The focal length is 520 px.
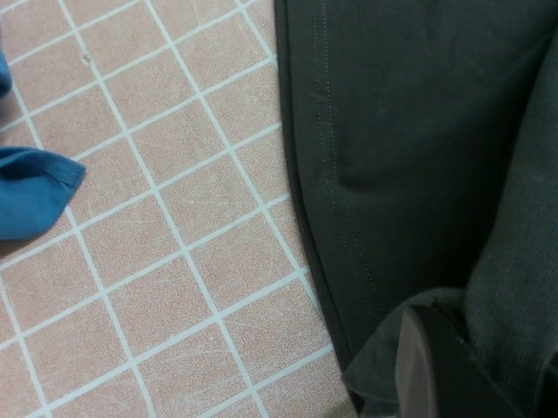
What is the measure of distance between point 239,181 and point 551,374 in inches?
8.60

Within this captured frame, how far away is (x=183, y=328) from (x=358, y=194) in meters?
0.12

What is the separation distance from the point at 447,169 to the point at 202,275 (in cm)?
14.1

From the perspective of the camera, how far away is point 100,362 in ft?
0.87

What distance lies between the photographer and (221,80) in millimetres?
314

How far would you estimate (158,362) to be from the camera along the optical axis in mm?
265

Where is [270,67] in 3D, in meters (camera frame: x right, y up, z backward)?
(-0.005, 0.085, -0.315)

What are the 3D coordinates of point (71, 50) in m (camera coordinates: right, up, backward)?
(-0.131, 0.100, -0.327)

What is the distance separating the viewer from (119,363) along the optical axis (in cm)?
26.5

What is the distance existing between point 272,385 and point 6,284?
15.5 centimetres

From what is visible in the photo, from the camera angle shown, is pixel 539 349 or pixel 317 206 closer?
pixel 539 349

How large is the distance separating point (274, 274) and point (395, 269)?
0.202 ft

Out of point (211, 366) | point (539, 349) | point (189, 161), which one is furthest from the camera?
point (189, 161)

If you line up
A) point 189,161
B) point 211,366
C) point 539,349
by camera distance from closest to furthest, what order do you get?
point 539,349, point 211,366, point 189,161

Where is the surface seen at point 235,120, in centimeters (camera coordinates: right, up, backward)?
(-2.6, 5.2, -30.6)

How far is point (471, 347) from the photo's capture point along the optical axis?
0.330 ft

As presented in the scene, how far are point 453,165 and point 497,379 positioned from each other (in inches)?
8.07

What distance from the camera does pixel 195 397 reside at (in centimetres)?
25.9

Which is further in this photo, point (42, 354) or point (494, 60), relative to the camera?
point (494, 60)

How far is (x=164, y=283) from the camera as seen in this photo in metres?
0.28

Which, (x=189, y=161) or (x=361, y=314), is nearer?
(x=361, y=314)

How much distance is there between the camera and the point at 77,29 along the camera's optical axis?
33.2 centimetres

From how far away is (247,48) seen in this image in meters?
0.32
